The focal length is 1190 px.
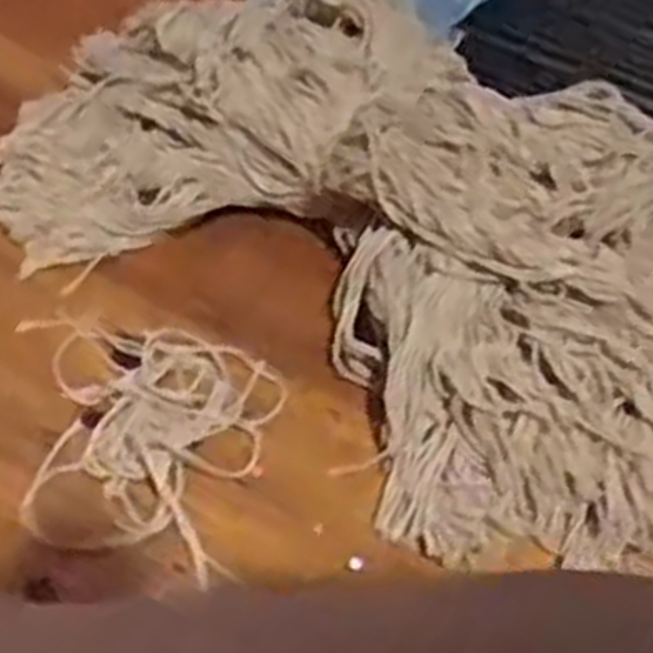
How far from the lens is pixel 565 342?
51.9cm

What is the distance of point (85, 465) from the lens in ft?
1.676

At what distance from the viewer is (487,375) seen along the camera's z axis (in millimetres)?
514

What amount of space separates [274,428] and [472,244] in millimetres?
123

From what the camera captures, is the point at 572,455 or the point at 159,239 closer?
the point at 572,455

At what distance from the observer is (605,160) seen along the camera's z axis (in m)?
0.559

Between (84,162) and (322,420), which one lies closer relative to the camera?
(322,420)

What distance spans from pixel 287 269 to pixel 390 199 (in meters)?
0.091

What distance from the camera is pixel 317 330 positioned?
61.9 centimetres

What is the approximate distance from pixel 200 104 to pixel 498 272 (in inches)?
7.49

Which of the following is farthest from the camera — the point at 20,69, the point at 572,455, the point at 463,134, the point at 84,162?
the point at 20,69

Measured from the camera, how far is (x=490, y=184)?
1.820 feet

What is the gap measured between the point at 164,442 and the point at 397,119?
0.184 meters

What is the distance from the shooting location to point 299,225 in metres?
0.637

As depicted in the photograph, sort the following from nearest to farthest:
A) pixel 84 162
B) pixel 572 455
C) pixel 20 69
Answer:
pixel 572 455, pixel 84 162, pixel 20 69

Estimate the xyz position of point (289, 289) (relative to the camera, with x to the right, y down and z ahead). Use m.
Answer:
(-0.020, -0.019, 0.626)

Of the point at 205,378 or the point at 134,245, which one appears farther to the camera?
the point at 134,245

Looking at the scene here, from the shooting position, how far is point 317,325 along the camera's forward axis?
619 mm

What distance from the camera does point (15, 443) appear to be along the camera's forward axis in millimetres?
532

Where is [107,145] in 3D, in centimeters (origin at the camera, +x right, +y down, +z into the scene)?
(-11.5, -9.4, 64.0)

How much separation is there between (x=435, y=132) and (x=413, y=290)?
0.074 m

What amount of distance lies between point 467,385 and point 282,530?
100mm

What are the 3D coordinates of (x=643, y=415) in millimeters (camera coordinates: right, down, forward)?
(137, 39, 514)
